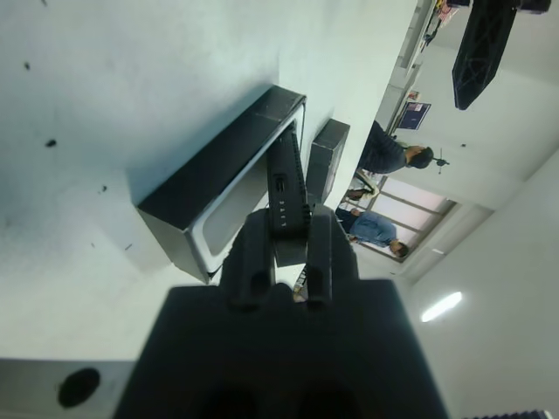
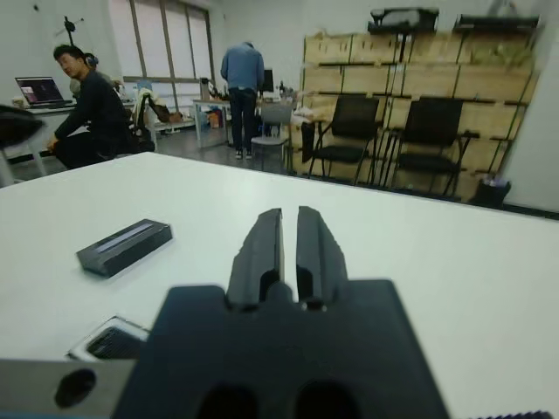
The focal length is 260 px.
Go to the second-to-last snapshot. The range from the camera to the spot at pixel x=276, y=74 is 14.9 cm.
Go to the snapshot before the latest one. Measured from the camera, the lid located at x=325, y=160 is 28.5 cm away.
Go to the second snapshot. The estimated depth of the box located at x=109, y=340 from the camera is 22.7 cm.
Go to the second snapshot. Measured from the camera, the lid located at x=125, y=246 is 35.4 cm away.
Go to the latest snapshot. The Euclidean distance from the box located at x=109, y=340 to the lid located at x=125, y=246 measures 16.0 cm.
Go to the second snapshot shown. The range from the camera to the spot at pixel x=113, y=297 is 30.6 cm.
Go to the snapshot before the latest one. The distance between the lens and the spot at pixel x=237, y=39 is 10.8 cm.
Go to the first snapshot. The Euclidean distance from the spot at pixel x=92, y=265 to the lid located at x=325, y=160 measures 24.0 cm.
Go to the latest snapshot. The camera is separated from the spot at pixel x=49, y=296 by 30.2 cm.
